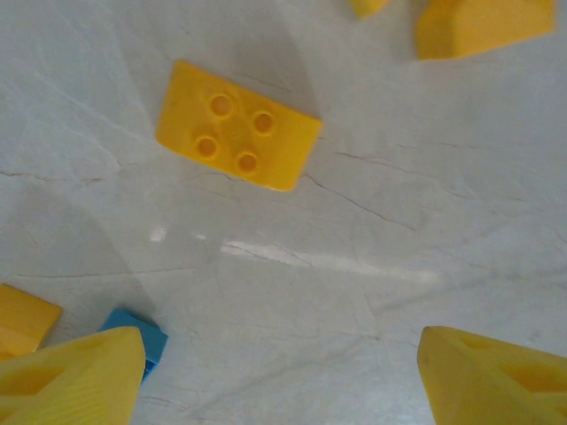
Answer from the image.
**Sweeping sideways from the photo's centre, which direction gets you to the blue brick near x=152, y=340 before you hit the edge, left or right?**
left

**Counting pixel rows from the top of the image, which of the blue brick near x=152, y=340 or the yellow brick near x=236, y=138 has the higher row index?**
the blue brick

